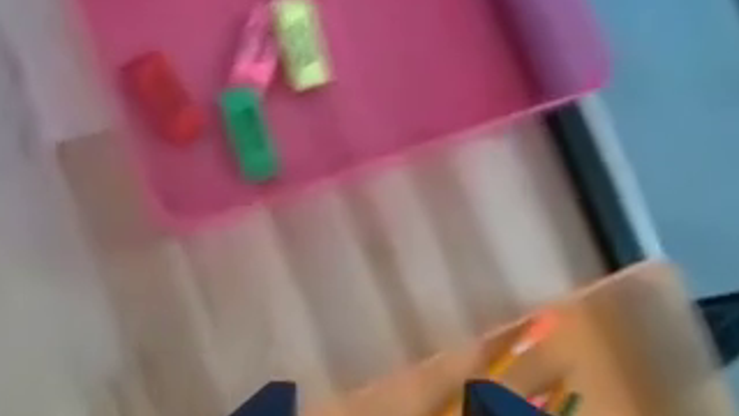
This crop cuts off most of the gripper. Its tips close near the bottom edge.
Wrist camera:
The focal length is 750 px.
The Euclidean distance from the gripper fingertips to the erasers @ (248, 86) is 31.8 centimetres.
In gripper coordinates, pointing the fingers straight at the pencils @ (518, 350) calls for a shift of 10.1 centimetres right and 12.6 centimetres down.
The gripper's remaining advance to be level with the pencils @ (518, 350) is 28.5 centimetres.
